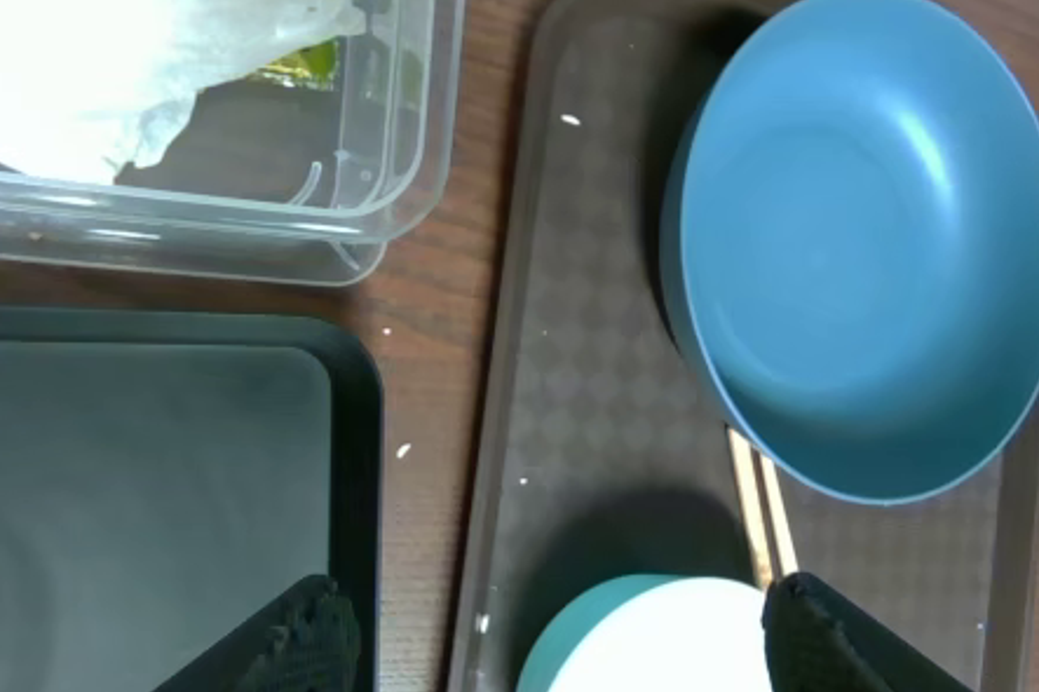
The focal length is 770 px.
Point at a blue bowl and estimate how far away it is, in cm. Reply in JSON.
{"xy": [866, 216], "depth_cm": 35.2}
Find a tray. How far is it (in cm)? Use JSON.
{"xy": [606, 505], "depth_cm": 30.3}
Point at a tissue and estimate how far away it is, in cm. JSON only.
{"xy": [55, 55], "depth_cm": 19.0}
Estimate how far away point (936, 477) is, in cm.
31.3
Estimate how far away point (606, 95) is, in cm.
30.2
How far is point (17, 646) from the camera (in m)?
0.226
